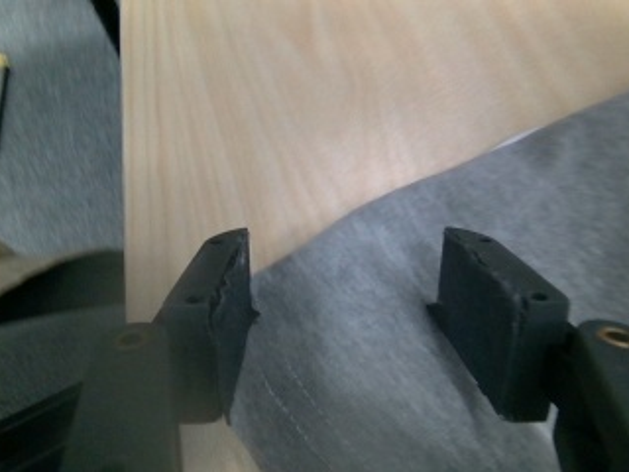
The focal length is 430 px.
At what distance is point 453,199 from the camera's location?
129 mm

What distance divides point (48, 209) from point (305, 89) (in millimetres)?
972

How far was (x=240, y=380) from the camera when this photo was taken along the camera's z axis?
0.310ft

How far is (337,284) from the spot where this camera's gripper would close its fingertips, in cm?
1.0

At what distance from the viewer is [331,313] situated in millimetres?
116

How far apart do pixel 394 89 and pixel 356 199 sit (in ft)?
0.152

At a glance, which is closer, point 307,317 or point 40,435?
point 40,435

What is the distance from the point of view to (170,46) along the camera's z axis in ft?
0.552

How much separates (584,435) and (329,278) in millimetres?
71

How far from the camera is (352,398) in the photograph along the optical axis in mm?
92

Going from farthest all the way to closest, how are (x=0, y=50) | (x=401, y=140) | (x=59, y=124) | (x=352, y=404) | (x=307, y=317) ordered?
1. (x=0, y=50)
2. (x=59, y=124)
3. (x=401, y=140)
4. (x=307, y=317)
5. (x=352, y=404)

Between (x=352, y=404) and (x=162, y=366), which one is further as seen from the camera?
(x=352, y=404)

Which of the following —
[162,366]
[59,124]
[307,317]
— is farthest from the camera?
[59,124]

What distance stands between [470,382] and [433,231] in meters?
0.048

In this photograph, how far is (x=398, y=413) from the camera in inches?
3.87

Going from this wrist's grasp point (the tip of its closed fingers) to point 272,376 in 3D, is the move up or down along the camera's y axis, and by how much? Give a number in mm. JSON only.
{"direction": "down", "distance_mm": 26}

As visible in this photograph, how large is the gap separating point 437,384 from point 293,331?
3.6cm

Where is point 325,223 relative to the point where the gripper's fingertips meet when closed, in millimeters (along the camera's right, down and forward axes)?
(-4, -10, 17)

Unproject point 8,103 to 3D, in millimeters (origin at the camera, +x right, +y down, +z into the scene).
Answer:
(-788, -342, 1079)

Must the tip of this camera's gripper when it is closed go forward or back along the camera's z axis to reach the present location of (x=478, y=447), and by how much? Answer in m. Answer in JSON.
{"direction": "back", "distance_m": 0.029}

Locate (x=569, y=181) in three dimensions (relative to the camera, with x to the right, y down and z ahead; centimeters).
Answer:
(7.6, -1.6, 12.8)

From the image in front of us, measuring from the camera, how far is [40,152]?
0.999m

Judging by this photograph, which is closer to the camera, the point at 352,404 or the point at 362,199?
the point at 352,404

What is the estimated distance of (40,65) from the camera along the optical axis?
3.704 ft

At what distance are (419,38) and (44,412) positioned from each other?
0.527ft

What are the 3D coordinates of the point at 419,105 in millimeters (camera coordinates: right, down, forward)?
(36, -45, 146)

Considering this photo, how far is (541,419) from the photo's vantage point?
7.2cm
